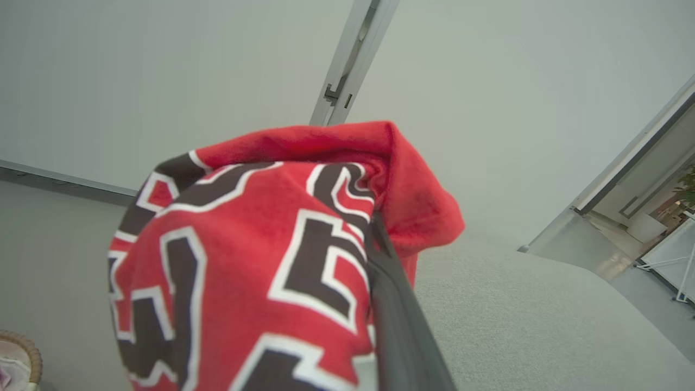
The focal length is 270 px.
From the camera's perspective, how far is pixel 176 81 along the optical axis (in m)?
0.55

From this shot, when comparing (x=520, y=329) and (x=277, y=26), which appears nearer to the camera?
(x=520, y=329)

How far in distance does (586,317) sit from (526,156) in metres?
0.47

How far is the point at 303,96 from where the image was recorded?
2.027 ft

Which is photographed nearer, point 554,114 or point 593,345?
point 593,345

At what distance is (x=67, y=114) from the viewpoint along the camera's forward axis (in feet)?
1.79

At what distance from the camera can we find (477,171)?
819 millimetres

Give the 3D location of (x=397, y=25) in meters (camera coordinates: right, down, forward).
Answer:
(0.107, -0.354, 0.556)

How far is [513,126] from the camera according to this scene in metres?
0.74

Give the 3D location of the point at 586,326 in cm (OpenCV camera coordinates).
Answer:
(46.3, 25.7, 49.4)

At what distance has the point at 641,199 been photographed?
9.385ft

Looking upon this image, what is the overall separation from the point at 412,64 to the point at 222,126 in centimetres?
46.3

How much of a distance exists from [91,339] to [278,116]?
561 millimetres

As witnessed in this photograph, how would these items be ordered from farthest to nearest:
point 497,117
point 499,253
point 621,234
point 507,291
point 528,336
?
point 621,234 > point 497,117 > point 499,253 > point 507,291 > point 528,336

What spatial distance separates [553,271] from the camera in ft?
2.10

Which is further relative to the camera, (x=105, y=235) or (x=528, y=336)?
(x=105, y=235)

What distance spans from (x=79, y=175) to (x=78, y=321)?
36.2cm

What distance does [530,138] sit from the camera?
777mm

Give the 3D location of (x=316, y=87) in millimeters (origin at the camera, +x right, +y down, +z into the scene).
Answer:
(-69, -243, 611)

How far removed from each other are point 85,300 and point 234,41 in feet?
1.92

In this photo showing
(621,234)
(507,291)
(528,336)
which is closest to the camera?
(528,336)

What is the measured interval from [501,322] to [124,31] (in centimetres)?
84.2

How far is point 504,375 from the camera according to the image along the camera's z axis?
0.33m
